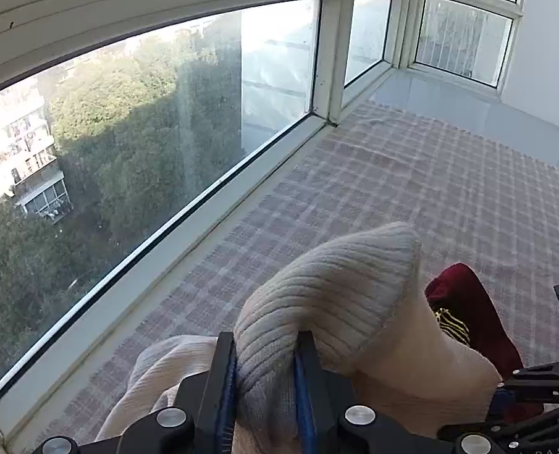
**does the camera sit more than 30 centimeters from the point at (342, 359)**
no

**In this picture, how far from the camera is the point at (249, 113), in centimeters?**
Depth: 61.3 centimeters.

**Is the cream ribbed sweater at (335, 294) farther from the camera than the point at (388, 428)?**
yes

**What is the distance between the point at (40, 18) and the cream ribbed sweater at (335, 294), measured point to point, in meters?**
0.242 meters or so.

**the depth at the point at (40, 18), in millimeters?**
The camera is 183 millimeters from the point at (40, 18).

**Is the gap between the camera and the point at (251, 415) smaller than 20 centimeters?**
yes

